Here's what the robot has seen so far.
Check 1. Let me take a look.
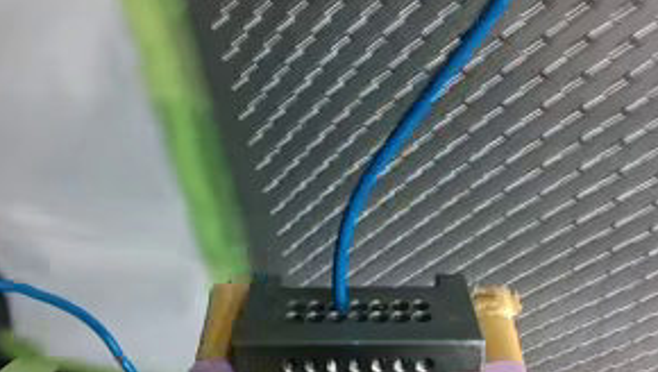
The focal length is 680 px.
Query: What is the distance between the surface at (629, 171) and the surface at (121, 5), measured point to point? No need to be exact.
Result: Approx. 12 inches
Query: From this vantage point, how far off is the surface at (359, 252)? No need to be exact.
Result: Approx. 19 inches
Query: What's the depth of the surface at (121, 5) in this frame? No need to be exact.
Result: Approx. 16 inches
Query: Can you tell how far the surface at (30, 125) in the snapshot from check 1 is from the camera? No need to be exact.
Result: Approx. 20 inches
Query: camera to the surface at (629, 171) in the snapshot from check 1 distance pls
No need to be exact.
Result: Approx. 14 inches
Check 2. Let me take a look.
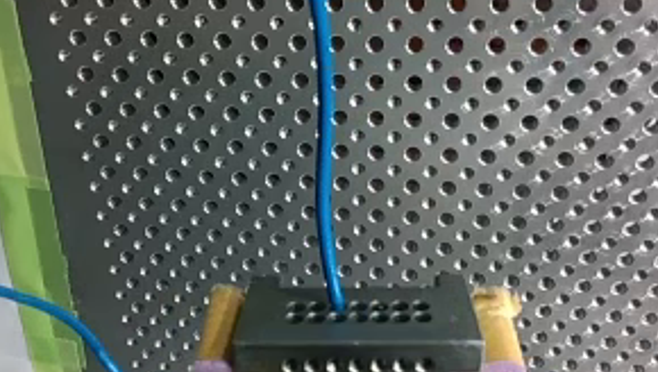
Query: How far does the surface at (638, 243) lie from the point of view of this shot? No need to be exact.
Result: Approx. 15 inches
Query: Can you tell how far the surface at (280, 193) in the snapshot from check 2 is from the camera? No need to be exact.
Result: Approx. 16 inches
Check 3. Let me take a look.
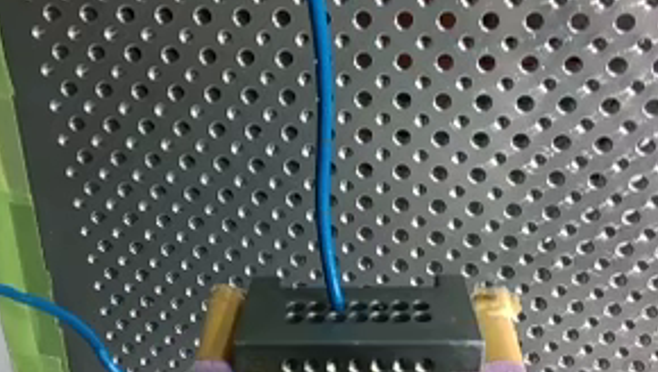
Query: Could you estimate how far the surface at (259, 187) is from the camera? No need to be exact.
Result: Approx. 15 inches
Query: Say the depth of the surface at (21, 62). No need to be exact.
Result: Approx. 15 inches
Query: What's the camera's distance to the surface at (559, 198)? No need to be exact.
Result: Approx. 14 inches
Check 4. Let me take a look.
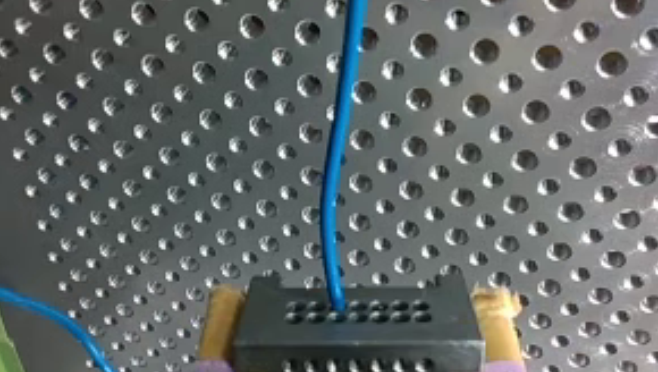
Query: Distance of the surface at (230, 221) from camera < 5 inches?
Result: No
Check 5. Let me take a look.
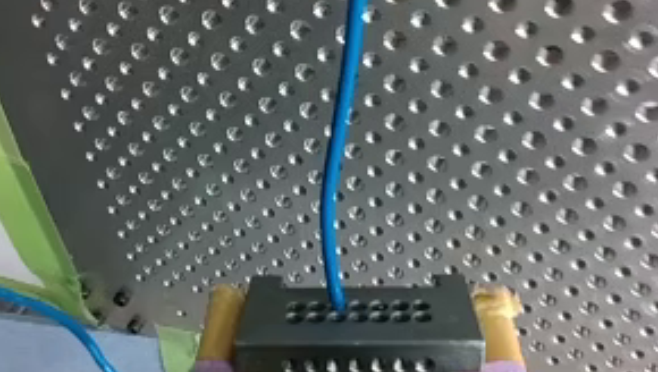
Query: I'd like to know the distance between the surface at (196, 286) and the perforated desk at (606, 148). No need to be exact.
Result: Approx. 11 inches
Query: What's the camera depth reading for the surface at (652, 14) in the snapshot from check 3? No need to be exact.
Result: Approx. 12 inches
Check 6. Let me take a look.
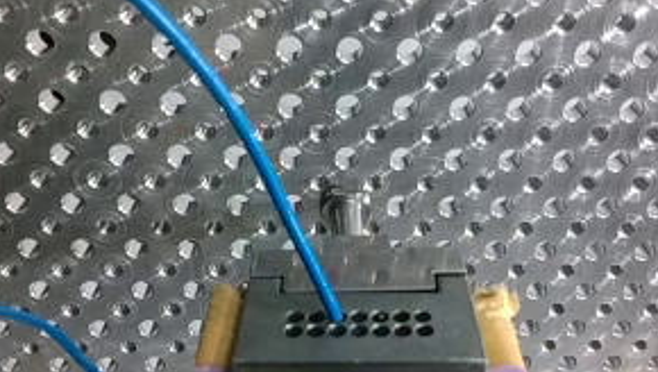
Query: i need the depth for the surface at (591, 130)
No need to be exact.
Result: Approx. 10 inches
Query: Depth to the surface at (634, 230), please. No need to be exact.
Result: Approx. 10 inches
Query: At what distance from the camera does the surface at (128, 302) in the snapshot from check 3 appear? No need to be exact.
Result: Approx. 17 inches
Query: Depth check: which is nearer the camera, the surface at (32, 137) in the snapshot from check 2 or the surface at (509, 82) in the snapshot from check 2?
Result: The surface at (509, 82) in the snapshot from check 2
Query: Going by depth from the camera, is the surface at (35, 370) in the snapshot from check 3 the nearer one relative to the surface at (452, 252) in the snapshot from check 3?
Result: No
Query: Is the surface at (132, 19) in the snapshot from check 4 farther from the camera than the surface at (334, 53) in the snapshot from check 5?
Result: No
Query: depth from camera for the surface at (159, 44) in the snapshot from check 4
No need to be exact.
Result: Approx. 10 inches
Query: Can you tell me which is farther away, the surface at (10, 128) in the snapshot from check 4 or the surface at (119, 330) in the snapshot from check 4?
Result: The surface at (119, 330) in the snapshot from check 4
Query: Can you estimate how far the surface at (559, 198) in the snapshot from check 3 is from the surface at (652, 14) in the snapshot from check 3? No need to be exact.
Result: Approx. 4 inches
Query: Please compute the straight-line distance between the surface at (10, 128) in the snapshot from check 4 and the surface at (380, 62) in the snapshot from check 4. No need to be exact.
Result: Approx. 6 inches
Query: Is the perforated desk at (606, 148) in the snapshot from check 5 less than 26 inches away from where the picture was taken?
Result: Yes
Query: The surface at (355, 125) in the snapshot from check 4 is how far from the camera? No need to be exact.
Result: Approx. 10 inches
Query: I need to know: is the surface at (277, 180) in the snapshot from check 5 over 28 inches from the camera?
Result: No
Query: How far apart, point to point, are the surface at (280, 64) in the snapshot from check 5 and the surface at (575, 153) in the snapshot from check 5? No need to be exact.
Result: Approx. 5 inches
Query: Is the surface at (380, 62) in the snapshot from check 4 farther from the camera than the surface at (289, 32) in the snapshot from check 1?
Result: No
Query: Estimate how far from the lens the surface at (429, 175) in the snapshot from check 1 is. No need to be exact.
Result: Approx. 16 inches
